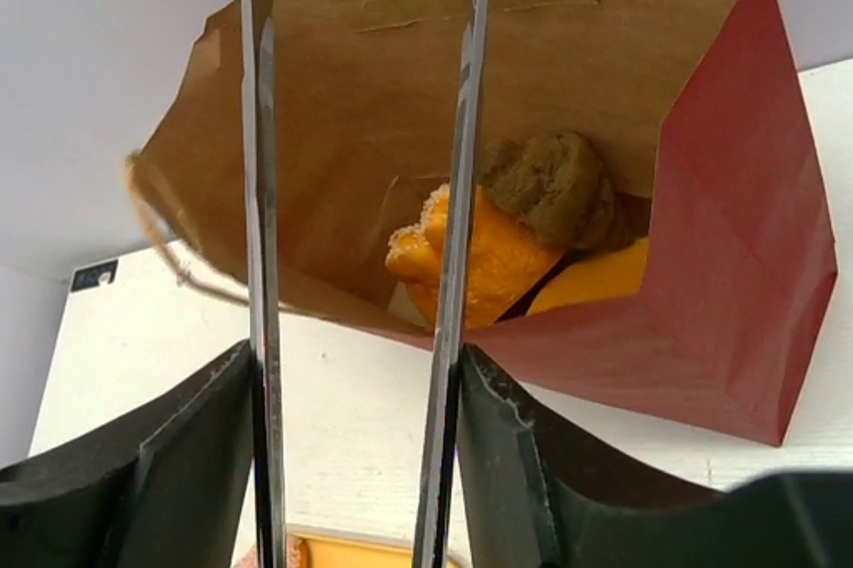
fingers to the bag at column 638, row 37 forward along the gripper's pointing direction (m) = 0.188
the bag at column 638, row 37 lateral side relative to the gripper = right
